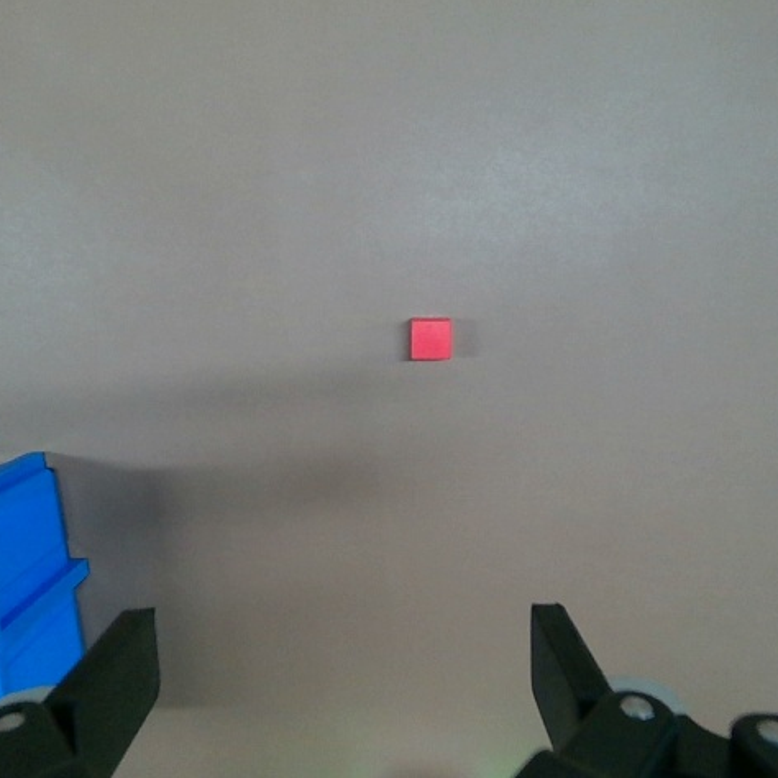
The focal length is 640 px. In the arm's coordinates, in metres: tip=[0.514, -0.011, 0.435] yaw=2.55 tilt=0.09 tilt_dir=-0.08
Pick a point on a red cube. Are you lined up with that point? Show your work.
Red cube: at (430, 338)
Where the gripper would land: (406, 375)
Gap right in the picture ~ 0.022 m
Gap up in the picture ~ 0.037 m
Picture right, in the arm's axes = (cos(yaw), sin(yaw)) = (cos(2.55), sin(2.55)) = (-0.830, 0.558)
Picture up, in the arm's axes = (-sin(yaw), cos(yaw)) = (-0.558, -0.830)
Move = gap right * picture right + gap up * picture up = 0.022 * (-0.830, 0.558) + 0.037 * (-0.558, -0.830) = (-0.039, -0.018) m
Target = tip + move = (0.514, -0.011) + (-0.039, -0.018) = (0.475, -0.029) m
Length of the move = sqrt((-0.039)**2 + (-0.018)**2) = 0.043 m
Lined up (within 0.02 m)? 0.043 >= 0.02, so no
